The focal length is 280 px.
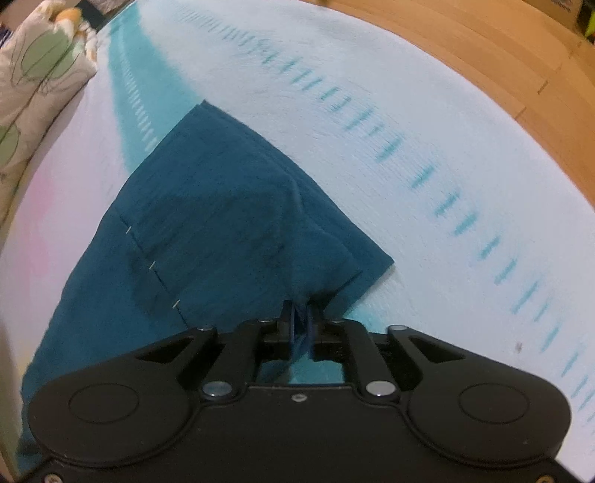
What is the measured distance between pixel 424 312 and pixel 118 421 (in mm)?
145

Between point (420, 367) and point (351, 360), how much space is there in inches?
0.75

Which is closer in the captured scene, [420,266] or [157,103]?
[420,266]

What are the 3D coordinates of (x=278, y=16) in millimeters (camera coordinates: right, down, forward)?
(-28, -270, 241)

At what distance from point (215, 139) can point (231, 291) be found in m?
0.12

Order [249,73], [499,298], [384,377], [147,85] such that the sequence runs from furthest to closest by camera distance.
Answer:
[147,85] → [249,73] → [499,298] → [384,377]

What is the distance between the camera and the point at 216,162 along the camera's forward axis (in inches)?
7.34

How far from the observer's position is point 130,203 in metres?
0.21

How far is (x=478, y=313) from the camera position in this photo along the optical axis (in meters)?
0.13

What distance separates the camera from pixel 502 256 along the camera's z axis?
0.13 meters

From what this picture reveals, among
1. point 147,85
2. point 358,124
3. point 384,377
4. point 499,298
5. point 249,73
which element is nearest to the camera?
point 384,377

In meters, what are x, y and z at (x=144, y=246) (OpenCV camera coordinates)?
(-0.120, -0.001, 0.187)

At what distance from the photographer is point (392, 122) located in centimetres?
17.1

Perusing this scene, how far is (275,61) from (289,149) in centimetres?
10.9

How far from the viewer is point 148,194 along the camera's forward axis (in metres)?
0.20

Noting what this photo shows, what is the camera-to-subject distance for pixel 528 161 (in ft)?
0.46

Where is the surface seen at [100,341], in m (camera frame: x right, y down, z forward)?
(-0.177, 0.082, 0.187)

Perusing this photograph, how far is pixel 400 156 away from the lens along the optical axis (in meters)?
0.16

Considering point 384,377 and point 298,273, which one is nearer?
point 384,377

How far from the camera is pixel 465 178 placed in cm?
14.9

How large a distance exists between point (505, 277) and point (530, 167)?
0.08 m

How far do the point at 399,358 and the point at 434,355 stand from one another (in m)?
0.01

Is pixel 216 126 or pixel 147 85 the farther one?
pixel 147 85
